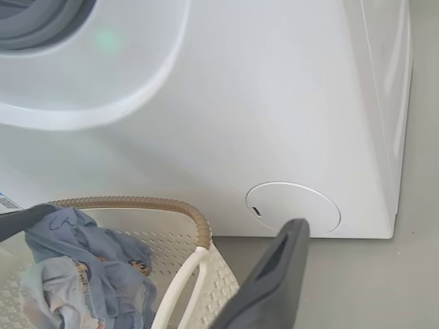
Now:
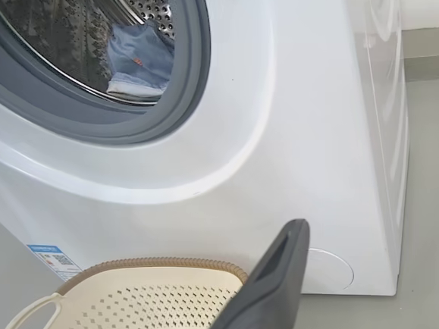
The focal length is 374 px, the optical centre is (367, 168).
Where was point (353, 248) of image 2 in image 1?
[338, 182]
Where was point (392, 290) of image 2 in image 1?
[388, 233]
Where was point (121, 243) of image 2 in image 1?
[61, 181]
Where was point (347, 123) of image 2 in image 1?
out of view
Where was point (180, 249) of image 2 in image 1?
[129, 187]
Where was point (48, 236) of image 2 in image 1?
out of view
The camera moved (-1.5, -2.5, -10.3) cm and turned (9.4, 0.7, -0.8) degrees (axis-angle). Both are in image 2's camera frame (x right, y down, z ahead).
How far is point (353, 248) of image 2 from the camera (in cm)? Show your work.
Match in image 1: (338, 182)
Lens distortion: small
Without the rotation = (338, 182) rotated by (-9.4, -0.7, 0.8) degrees = (332, 244)
Disparity in x = 332 − 353 = -21 px
Pixels from centre = 332 − 367 = -35 px
Depth = (focal length × move right − pixels from centre × move ahead) / disparity = (374 × (-1.5) − (-35) × (-10.3)) / (-21) = (-561 − 360.5) / (-21) = -921.5 / (-21) = 43.9 cm
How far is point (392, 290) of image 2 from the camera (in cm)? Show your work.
Match in image 1: (388, 233)
Lens distortion: small
Without the rotation = (388, 233) rotated by (-9.4, -0.7, 0.8) degrees = (383, 299)
Disparity in x = 383 − 392 = -9 px, too small to triangulate
Estimated depth ≈ 49.4 cm
